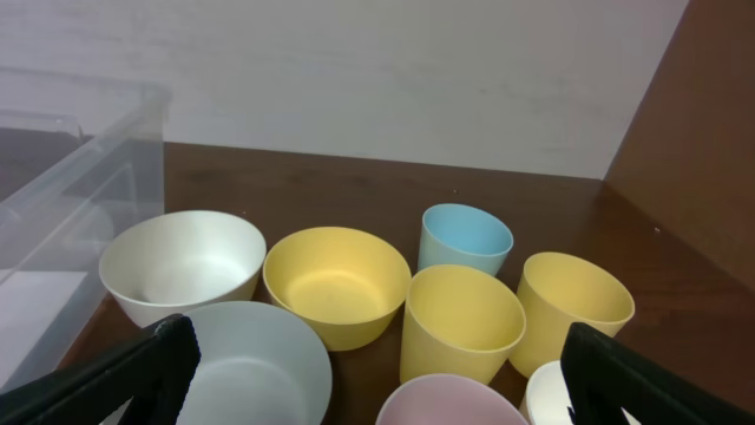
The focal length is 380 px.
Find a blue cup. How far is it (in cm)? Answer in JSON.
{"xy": [467, 237], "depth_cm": 35.4}
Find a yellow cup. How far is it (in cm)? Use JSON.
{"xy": [465, 320], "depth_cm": 28.2}
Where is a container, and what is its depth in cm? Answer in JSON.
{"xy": [79, 123], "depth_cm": 35.5}
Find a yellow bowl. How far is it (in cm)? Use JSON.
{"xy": [336, 273], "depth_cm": 36.7}
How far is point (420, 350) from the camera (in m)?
0.227
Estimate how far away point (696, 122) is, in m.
0.522
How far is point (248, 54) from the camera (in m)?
0.519
